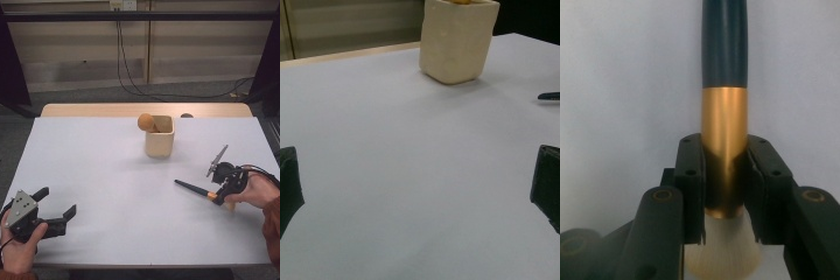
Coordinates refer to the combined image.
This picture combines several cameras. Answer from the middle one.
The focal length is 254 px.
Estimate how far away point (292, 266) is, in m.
0.153
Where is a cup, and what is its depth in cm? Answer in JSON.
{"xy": [457, 40], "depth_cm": 33.1}
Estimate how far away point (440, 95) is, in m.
0.349
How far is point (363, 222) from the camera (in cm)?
18.1
